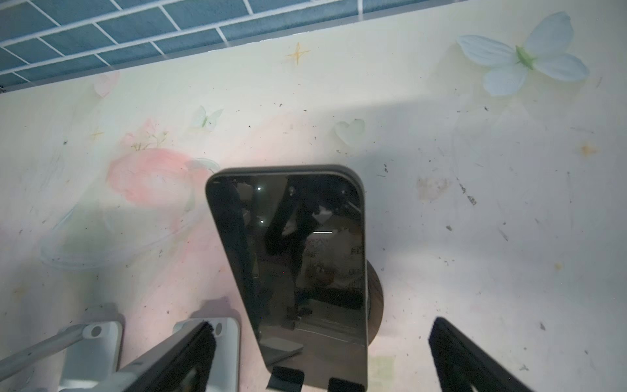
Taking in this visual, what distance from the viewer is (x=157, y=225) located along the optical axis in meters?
0.270

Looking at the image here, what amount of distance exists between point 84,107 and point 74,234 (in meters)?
0.211

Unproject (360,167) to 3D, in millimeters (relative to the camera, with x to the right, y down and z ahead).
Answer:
(44, -36, 235)

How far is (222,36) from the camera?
13.98 inches

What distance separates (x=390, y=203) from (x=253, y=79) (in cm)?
24.2

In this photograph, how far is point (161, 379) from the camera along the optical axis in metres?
0.064

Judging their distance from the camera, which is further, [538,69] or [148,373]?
[538,69]

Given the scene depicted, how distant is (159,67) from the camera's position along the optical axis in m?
0.353

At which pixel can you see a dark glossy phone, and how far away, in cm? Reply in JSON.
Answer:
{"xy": [297, 258], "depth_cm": 10.2}

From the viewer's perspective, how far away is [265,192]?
0.091m

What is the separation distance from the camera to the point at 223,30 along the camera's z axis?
34.6 centimetres

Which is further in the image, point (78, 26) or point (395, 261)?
point (78, 26)

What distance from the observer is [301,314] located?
120mm

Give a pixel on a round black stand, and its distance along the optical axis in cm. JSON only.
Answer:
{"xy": [374, 298], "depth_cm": 18.7}

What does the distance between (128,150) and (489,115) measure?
1.494ft

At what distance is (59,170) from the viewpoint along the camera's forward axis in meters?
0.337

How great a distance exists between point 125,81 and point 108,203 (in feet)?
0.657

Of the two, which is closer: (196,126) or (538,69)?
(538,69)

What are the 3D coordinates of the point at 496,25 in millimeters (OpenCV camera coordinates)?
(199, -188, 248)
